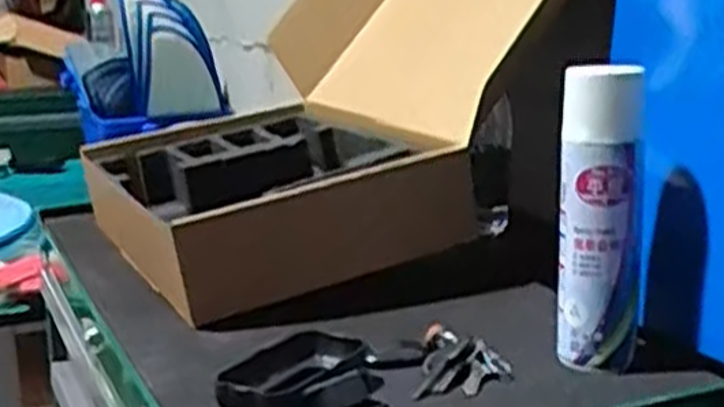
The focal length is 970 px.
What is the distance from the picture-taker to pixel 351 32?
113.4cm

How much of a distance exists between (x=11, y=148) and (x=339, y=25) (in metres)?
1.428

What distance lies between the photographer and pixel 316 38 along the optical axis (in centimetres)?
110.4

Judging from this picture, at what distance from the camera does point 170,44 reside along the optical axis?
1718 millimetres

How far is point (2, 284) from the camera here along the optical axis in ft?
4.022

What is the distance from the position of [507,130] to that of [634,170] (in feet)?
1.008

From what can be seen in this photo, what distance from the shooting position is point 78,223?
1.055m

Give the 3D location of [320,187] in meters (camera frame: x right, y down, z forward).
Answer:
(-0.033, -0.012, 0.761)

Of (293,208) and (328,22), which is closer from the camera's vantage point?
(293,208)

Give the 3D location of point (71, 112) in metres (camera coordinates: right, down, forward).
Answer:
(-0.670, -0.210, 2.233)

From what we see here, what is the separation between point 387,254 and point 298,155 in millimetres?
232

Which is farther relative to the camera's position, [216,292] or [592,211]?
[216,292]

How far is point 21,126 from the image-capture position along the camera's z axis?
7.917ft

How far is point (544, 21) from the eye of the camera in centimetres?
77.3

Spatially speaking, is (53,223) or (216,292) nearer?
(216,292)

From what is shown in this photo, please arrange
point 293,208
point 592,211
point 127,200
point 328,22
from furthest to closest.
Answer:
1. point 328,22
2. point 127,200
3. point 293,208
4. point 592,211

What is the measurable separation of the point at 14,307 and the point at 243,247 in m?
0.641

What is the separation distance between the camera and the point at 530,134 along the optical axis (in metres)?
0.899

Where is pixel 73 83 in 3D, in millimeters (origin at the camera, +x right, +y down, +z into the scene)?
(-628, -260, 2103)

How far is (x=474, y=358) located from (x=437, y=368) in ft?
0.084

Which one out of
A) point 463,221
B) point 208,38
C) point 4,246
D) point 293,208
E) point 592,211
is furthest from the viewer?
point 208,38

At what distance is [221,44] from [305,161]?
0.855 meters

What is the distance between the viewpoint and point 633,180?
24.00 inches
